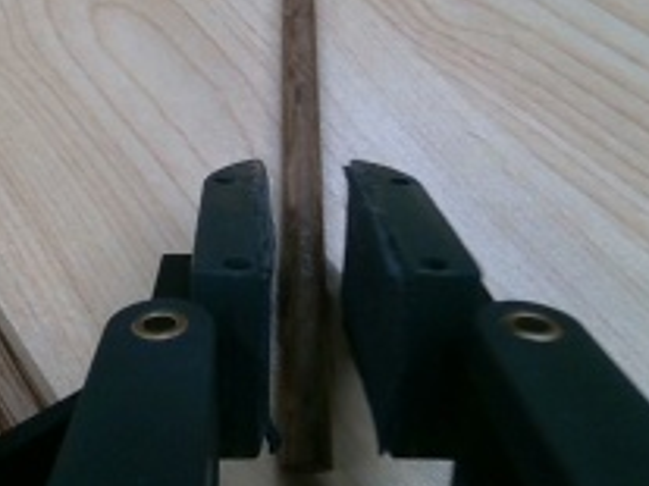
**Question:** Find the real distance, not the image one, between the spot at pixel (36,333) and the thin dark wooden stick near (302,105). (Unit: cm)
**Answer:** 6.3 cm

**Question:** Find the real distance, not the image one, between the spot at pixel (61,249) and the spot at pixel (503,481). (Unit: cm)
**Answer:** 7.9 cm

**Question:** Find the real distance, not the image one, between the spot at pixel (61,29) and the spot at pixel (152,340). (Unit: cm)
**Answer:** 9.5 cm

**Question:** Find the real distance, not the image one, between the spot at pixel (61,327) and the spot at pixel (446,120). (Unit: cm)
**Answer:** 7.8 cm

**Question:** Looking at this photo, is the spot at pixel (446,120) or the spot at pixel (36,333) farther from where the picture was taken?
**Answer:** the spot at pixel (446,120)

**Question:** How much more distant from the viewpoint is the thin dark wooden stick near (302,105) than the spot at pixel (61,327) (cm)?
**Answer:** 2.3 cm

**Question:** For the spot at pixel (61,249) and the spot at pixel (152,340), which is farther from the camera?
**Answer:** the spot at pixel (61,249)

**Question:** the depth at the spot at pixel (61,29) (cm)?
**Answer:** 13.4 cm

